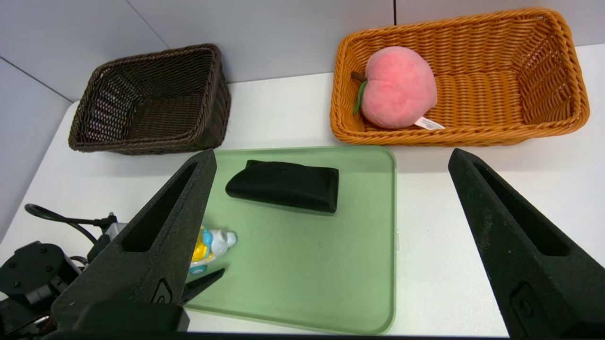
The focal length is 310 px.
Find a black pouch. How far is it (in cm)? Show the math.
Position in the image: (289, 184)
Edges: (232, 178), (337, 191)
Size in pixels = √((337 - 232)² + (191 - 178)²) = 106 px
True size ≈ 16.9 cm
Depth = focal length · true size / size in pixels = 310 · 16.9 / 106 = 49.4 cm
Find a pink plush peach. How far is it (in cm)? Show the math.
Position in the image: (400, 93)
Edges: (366, 84), (437, 93)
Size in pixels = √((437 - 366)² + (93 - 84)²) = 72 px
True size ≈ 10.3 cm
Depth = focal length · true size / size in pixels = 310 · 10.3 / 72 = 44.3 cm
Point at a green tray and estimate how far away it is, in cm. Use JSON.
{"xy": [307, 279], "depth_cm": 43.2}
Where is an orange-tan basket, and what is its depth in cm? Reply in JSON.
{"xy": [498, 55], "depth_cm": 45.3}
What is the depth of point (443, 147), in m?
0.458
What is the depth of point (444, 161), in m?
0.449
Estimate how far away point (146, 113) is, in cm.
66.0
